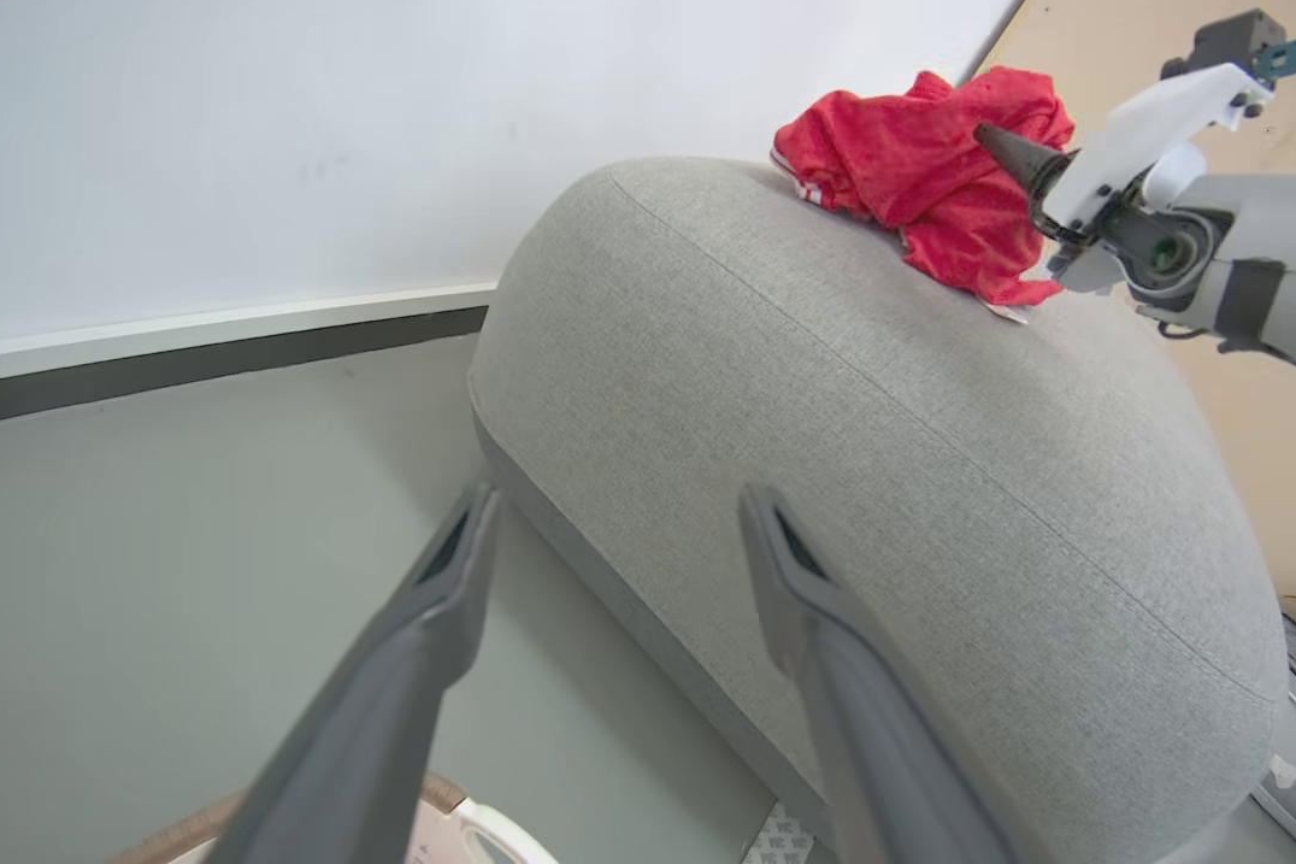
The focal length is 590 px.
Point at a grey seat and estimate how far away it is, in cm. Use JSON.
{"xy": [719, 350], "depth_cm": 35.0}
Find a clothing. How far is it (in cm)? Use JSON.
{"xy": [885, 160], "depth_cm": 38.4}
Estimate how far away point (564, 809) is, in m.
0.415
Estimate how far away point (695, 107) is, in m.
0.766
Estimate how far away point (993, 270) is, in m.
0.380
